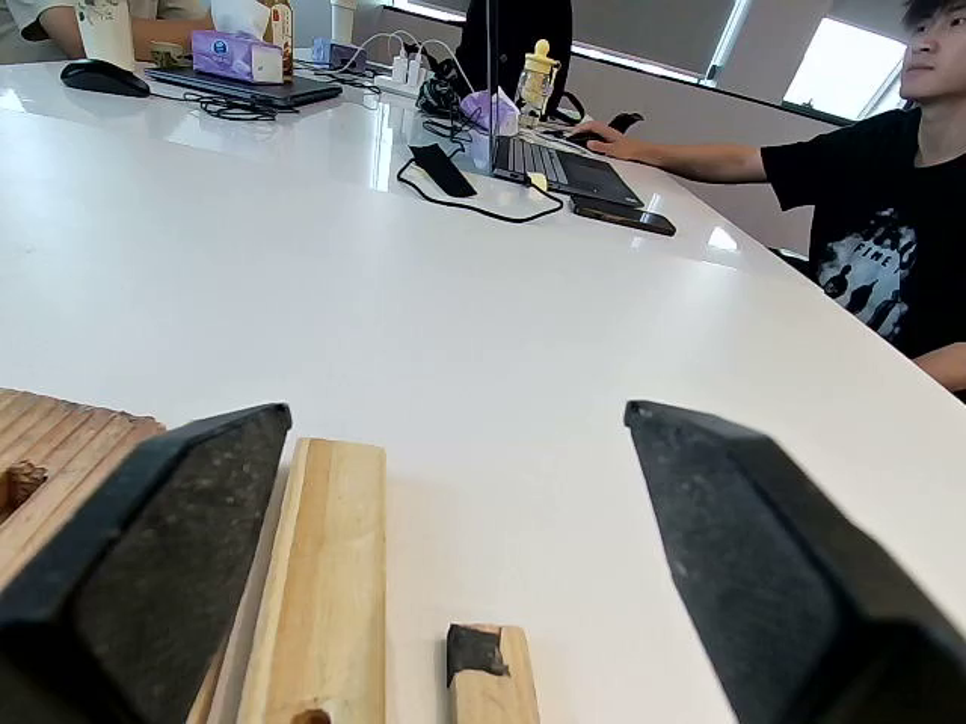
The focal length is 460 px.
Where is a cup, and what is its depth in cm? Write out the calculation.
Pixel: (106, 33)
Edges: (81, 38), (129, 33)
Size in the image = √((129 - 81)² + (38 - 33)²) = 48 px
True size ≈ 6.8 cm
Distance = focal length · true size / size in the image = 460 · 6.8 / 48 = 65.2 cm
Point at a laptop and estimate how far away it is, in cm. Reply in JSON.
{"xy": [216, 83], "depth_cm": 71.5}
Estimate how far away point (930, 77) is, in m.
0.726
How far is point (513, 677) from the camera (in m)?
0.134
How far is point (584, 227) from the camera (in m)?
0.585
